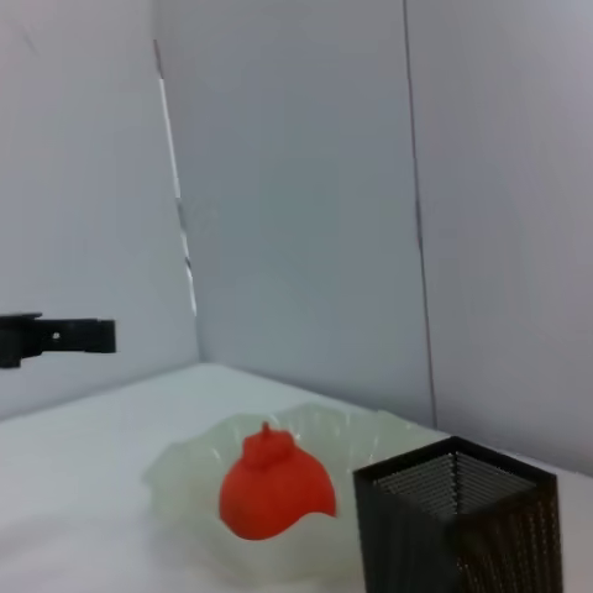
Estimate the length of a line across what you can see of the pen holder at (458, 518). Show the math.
True span ~ 9.5 cm
Opposite edges: (358, 515), (557, 515)
Span in pixels = 557 - 358 = 199 px
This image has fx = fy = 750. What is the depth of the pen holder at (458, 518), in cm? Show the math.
Depth = focal length * true span / span in pixels = 750 * 9.5 / 199 = 35.8 cm
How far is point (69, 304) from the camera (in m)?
0.95
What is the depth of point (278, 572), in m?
0.49
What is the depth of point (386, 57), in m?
0.68
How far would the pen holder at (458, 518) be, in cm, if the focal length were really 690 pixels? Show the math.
Depth = focal length * true span / span in pixels = 690 * 9.5 / 199 = 32.9 cm
